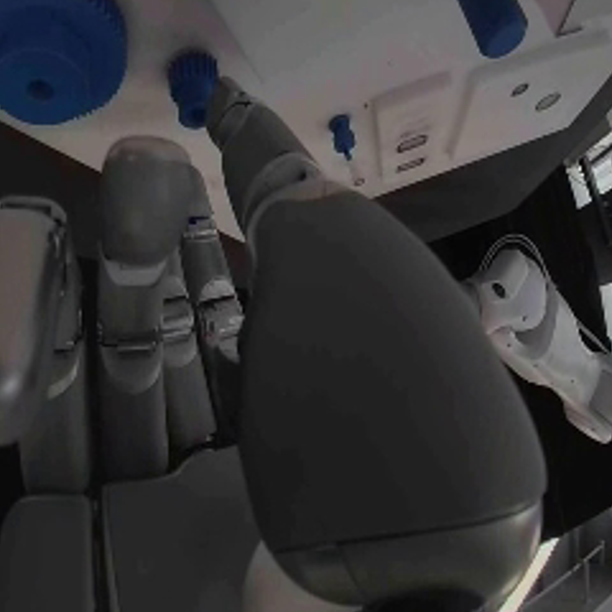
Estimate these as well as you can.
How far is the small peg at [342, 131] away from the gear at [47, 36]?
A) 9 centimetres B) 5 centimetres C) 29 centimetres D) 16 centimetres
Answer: D
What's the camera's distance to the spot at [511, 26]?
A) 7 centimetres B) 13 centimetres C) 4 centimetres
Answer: A
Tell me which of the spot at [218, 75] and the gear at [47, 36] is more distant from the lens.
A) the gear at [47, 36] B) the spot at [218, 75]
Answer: B
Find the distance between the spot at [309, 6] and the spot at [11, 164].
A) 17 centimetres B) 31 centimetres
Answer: A
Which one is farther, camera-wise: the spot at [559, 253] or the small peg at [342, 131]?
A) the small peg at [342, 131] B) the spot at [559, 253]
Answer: B
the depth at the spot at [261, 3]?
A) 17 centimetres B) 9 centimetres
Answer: B
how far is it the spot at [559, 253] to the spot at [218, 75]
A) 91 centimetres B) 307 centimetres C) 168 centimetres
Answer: C
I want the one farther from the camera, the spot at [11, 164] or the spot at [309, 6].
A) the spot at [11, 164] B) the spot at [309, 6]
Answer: A
